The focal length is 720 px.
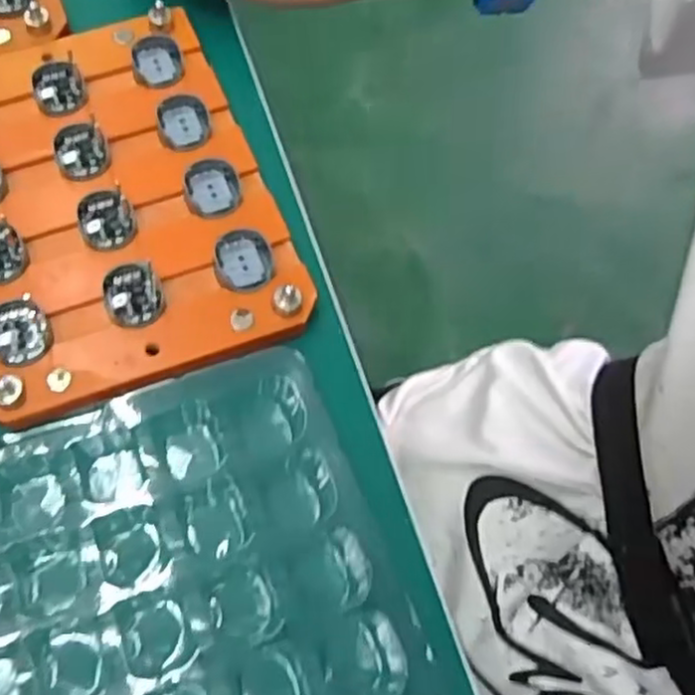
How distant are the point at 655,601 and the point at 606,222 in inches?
36.98

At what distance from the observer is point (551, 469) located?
1.363 ft

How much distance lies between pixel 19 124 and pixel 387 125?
94.9cm

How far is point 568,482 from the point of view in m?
0.41

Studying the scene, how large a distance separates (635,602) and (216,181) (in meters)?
0.29

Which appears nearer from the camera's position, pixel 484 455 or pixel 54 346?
pixel 54 346

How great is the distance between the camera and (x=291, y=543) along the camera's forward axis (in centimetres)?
27.4

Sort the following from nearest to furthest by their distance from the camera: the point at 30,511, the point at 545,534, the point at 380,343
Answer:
the point at 30,511, the point at 545,534, the point at 380,343

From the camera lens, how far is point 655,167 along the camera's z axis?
3.997ft

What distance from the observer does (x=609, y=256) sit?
1220 mm

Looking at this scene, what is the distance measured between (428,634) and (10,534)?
0.17 meters

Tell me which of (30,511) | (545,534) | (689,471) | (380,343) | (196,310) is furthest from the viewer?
(380,343)

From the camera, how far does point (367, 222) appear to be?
1215 mm

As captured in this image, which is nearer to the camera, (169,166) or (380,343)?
(169,166)

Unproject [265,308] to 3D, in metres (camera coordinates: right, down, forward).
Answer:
(-0.036, -0.016, 0.305)

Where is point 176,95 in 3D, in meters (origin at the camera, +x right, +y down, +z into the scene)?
(-0.084, -0.122, 0.340)

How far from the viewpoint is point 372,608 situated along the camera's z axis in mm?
257

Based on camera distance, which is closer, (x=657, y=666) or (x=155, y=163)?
(x=155, y=163)

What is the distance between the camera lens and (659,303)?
119.6cm

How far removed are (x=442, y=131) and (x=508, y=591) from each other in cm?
94.2

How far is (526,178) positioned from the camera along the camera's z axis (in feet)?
4.05

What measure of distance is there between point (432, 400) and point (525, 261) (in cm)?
81.0

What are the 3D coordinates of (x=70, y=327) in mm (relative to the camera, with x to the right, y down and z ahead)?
(-117, -8, 288)
